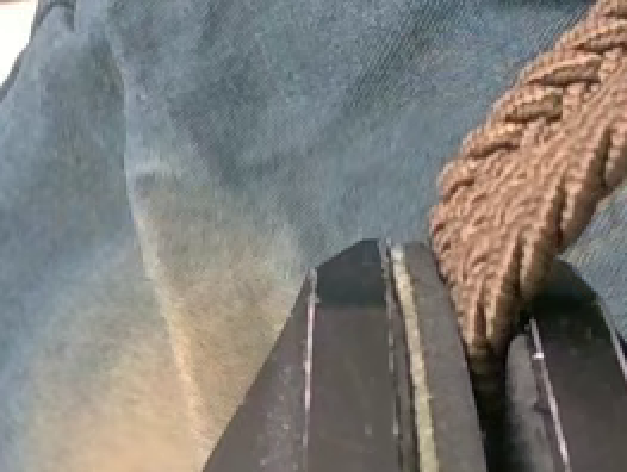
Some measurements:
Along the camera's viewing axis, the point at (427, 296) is 7.9 centimeters out.
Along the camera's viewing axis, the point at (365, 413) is 6.6 centimeters out.
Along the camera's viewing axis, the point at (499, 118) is 8.5 centimeters out.
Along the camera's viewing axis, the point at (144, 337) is 27.6 centimeters out.
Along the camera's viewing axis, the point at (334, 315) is 7.5 centimeters out.
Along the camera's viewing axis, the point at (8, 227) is 31.6 centimeters out.
